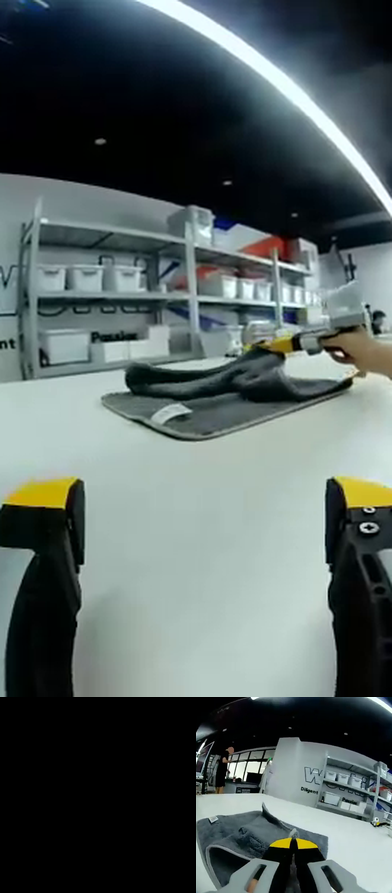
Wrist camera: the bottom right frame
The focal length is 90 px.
The towel @ (237, 834) closer than 0.08 meters to the lens?
no

The surface at (260, 762) closer than 1.7 meters to the lens?
no

The surface at (244, 770) closer than 2 meters to the lens?
no

The surface at (281, 754) closer than 3.6 meters to the lens?
yes

